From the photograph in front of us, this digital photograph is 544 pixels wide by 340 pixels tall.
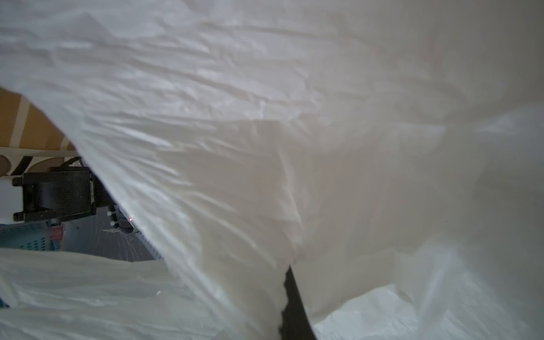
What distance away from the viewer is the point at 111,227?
1.536 feet

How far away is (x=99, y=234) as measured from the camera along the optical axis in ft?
1.637

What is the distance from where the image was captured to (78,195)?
311 millimetres

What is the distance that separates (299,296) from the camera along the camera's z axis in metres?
0.067
